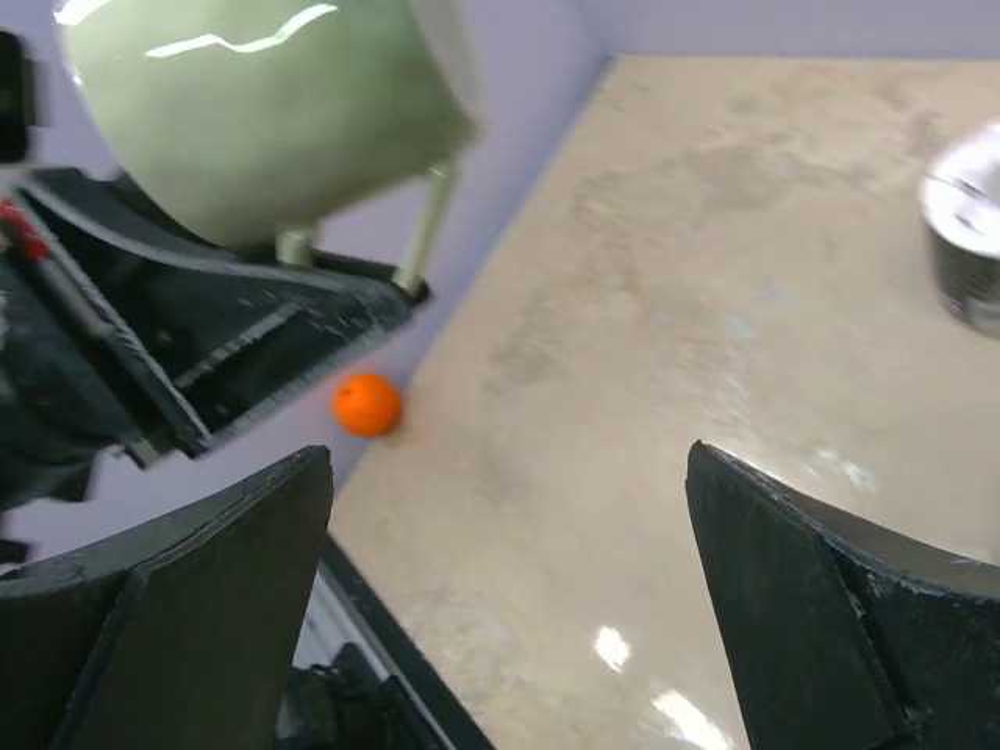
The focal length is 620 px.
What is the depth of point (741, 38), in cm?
63.4
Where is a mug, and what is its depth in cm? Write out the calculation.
Position in the image: (258, 116)
Edges: (108, 143), (469, 143)
Span in pixels = 469 - 108 = 361 px
Real span ~ 9.1 cm
Depth = focal length * real span / span in pixels = 620 * 9.1 / 361 = 15.6 cm
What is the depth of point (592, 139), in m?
0.743
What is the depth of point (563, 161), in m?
0.760
